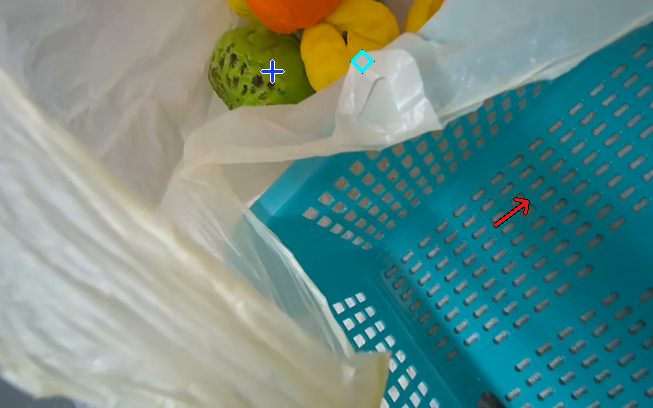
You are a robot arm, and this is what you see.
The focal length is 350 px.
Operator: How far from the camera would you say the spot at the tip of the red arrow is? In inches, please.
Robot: 8.4 in from the camera.
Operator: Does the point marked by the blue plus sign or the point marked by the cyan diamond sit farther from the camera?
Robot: That's the point marked by the blue plus sign.
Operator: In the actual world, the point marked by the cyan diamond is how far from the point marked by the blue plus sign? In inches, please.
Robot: That's roughly 4.8 in.
